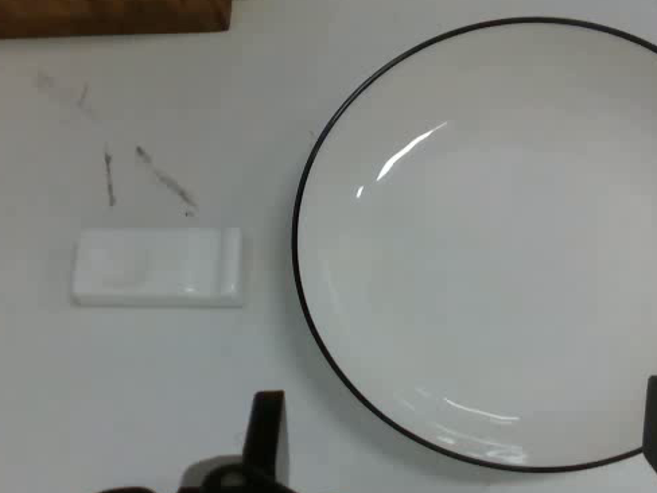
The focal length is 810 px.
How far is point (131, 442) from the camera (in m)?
0.330
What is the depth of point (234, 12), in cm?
38.1
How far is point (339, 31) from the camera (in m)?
0.371
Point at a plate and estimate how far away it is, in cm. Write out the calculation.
Position in the image: (527, 216)
Edges: (525, 19), (525, 469)
Size in the image = 469 - 19 = 450 px
Real size ≈ 17.4 cm
Depth = focal length · real size / size in the image = 810 · 17.4 / 450 = 31.3 cm
